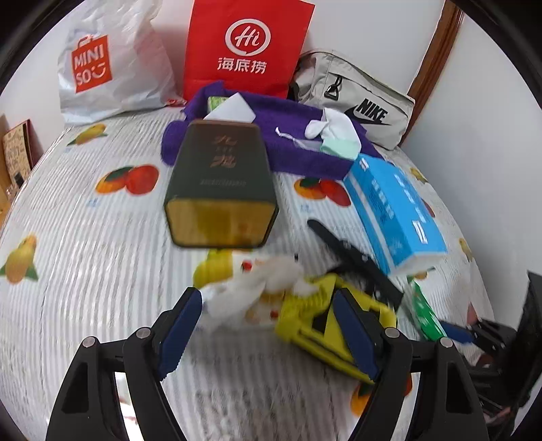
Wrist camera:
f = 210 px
Which sits closer to the camera, the point at (153, 161) or the point at (257, 322), in this frame?
the point at (257, 322)
60cm: is the point at (370, 117) farther than that from the camera?
no
What distance separates the point at (236, 350) from the point at (257, 322)? (Unit: cm)
2.8cm
nearer the camera? the point at (333, 229) or the point at (236, 350)
the point at (236, 350)
How far apart are the point at (333, 229) and the point at (370, 117) in real space, point to point? (Unit: cm)
36.1cm
Camera distance of the point at (222, 59)? (Unit: cm)
28.6cm
